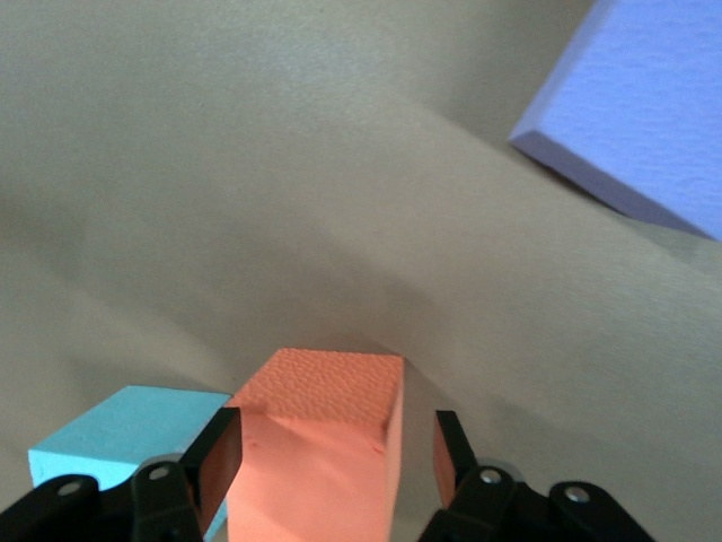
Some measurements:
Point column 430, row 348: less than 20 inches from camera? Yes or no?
yes
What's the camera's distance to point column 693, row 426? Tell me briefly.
About 7.2 inches from the camera.
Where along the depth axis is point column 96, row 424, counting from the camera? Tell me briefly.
The depth is 7.8 inches.
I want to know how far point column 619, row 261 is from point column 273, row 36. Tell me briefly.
It comes to 6.7 inches.
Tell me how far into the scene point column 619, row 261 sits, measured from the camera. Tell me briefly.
Approximately 6.9 inches.
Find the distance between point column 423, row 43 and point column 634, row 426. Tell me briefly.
About 7.2 inches.
